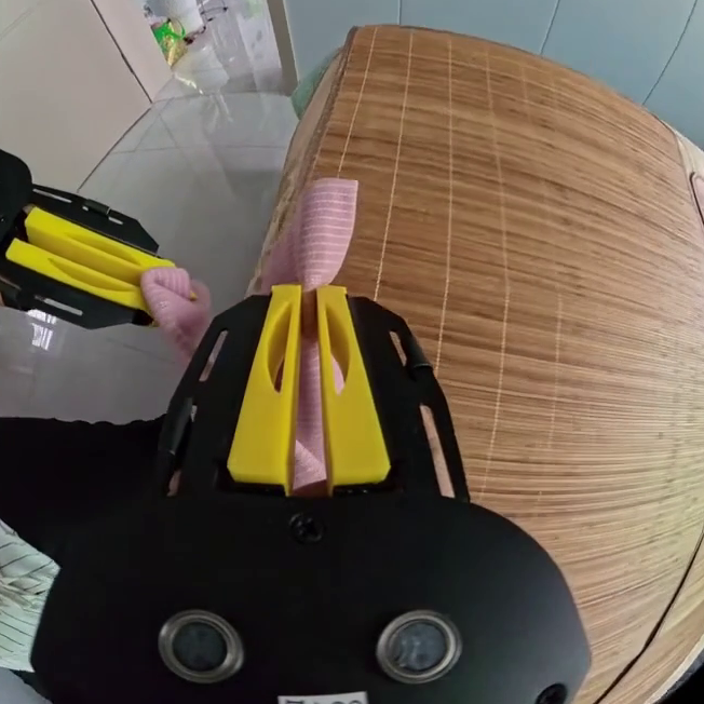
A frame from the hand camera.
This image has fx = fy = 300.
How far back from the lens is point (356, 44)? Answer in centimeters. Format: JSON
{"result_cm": 42.5}
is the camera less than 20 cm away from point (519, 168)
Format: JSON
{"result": false}
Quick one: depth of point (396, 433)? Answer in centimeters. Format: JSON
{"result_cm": 7.4}
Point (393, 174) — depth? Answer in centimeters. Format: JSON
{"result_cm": 39.6}
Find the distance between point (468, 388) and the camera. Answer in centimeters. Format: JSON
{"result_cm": 35.9}
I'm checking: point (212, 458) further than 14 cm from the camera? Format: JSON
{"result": false}
